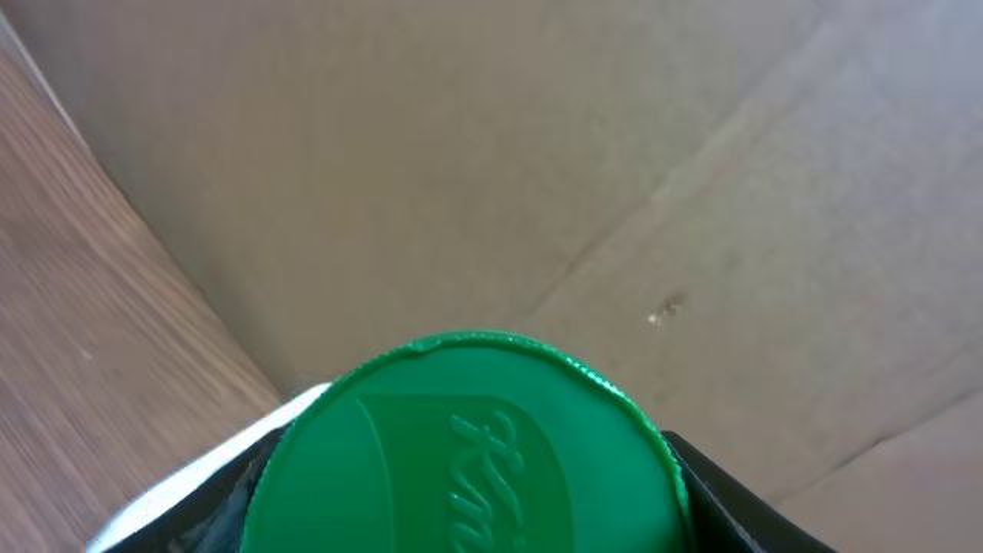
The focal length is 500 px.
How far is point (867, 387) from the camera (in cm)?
20.7
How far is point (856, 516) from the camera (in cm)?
21.5
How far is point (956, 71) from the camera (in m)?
0.18
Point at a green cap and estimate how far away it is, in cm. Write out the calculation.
Pixel: (472, 447)
Edges: (281, 442), (665, 442)
Apparent size = 665 − 281 = 384 px
Actual size ≈ 5.6 cm
Depth = focal length × actual size / apparent size = 500 × 5.6 / 384 = 7.3 cm
